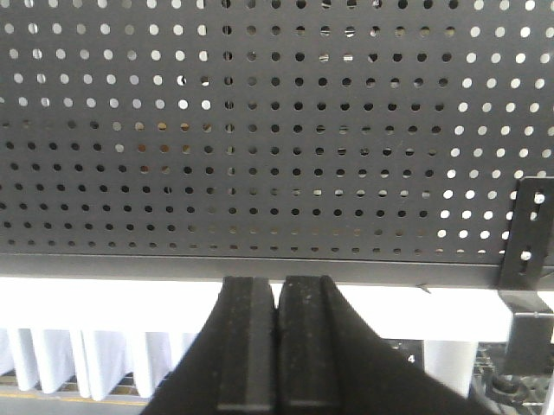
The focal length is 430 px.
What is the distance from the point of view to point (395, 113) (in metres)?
0.29

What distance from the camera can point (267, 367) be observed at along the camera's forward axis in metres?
0.07

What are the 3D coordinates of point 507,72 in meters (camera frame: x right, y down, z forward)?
(0.151, -0.078, 0.281)

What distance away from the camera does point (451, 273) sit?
0.33 m

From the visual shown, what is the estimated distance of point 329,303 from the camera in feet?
0.31

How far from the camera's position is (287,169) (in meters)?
0.31

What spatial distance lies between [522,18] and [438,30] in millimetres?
52

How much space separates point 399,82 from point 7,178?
11.48 inches

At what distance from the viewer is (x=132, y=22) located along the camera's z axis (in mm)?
281

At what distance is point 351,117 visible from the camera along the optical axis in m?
0.29

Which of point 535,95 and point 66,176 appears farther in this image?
point 66,176

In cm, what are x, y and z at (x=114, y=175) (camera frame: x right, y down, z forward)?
(-11.9, -1.1, 31.7)

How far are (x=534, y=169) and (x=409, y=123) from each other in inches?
3.76

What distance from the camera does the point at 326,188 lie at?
0.31 m

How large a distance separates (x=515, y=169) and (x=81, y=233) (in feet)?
1.06

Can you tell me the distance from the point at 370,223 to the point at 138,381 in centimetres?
103.6

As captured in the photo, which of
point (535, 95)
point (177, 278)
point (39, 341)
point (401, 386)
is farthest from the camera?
point (39, 341)

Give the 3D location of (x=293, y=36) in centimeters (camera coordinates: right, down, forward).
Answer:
(1.1, -10.1, 28.0)

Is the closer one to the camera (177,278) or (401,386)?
(401,386)

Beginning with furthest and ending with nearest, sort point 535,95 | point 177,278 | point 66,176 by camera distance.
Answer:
point 177,278 → point 66,176 → point 535,95

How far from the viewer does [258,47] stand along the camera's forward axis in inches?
11.12

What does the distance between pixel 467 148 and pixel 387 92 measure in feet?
0.23

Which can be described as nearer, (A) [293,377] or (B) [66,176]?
(A) [293,377]
